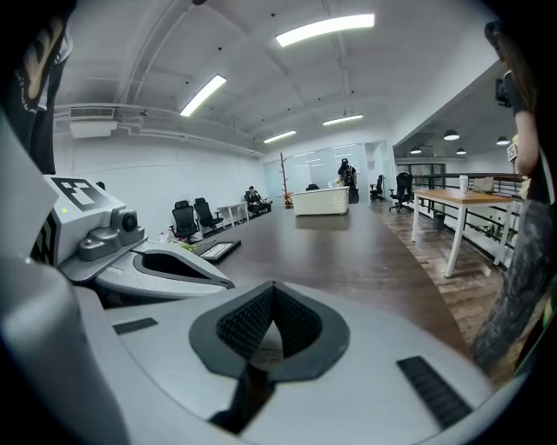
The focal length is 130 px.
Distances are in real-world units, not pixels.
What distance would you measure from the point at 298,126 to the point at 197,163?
13.167 feet

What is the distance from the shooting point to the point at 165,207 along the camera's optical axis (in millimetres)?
2760

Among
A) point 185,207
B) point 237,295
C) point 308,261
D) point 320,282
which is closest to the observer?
point 237,295

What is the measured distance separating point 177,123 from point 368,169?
6.492 meters

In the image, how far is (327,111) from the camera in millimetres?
3668

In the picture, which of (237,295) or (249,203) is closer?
(237,295)

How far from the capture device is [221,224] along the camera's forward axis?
13.305 ft

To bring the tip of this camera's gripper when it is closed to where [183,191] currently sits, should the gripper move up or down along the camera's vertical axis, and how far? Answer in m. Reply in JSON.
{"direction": "up", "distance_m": 0.832}

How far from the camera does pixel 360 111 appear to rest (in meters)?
3.274

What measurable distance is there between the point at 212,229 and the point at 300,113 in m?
4.725

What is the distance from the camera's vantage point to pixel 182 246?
1.300 feet

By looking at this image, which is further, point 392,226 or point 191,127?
point 191,127

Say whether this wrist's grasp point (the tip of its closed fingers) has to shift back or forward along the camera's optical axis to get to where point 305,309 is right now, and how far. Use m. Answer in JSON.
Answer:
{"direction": "back", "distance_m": 0.038}

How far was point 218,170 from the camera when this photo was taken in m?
4.087

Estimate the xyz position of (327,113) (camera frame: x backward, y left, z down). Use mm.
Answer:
(-3761, -1805, -3796)

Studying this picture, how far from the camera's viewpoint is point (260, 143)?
5.448 m

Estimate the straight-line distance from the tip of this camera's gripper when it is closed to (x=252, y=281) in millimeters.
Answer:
178

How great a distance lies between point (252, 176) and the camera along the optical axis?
17.699 feet

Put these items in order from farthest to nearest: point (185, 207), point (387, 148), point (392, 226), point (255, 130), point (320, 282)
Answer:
1. point (255, 130)
2. point (387, 148)
3. point (185, 207)
4. point (392, 226)
5. point (320, 282)

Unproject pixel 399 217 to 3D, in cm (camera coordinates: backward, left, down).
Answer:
(-245.2, -291.4, -4.9)

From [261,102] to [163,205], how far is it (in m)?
3.977

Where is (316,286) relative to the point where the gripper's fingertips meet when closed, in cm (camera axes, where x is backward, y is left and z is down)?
(-11.1, -7.8, 6.7)

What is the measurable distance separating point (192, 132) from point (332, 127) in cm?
464.0

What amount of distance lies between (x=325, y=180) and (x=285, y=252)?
4.841 meters

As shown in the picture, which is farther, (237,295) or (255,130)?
(255,130)

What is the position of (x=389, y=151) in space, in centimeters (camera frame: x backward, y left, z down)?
(-333.3, -378.7, -230.0)

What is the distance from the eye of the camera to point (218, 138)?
380.6 cm
